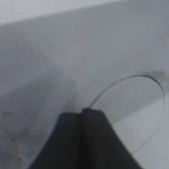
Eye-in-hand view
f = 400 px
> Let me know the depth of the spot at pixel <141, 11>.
4.7 inches
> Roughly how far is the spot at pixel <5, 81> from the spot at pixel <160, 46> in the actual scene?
2.1 inches
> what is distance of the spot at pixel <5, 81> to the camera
4.2 inches
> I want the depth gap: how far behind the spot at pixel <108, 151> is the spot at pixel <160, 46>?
1.4 inches
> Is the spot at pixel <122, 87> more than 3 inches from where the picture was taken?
Yes
